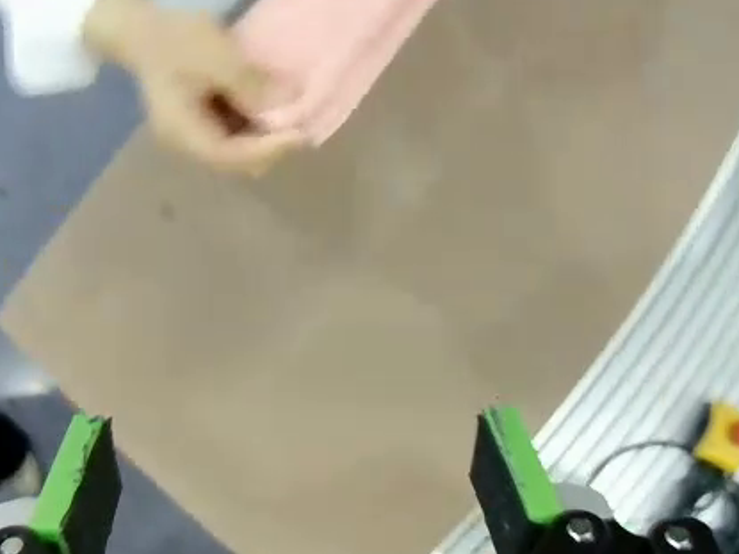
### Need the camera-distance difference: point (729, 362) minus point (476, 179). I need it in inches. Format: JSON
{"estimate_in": 4.5}

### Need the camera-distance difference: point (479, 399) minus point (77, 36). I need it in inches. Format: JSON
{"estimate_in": 11.5}

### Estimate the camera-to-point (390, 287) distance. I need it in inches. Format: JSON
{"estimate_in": 28.5}

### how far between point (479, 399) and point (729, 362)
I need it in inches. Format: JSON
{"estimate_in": 16.8}

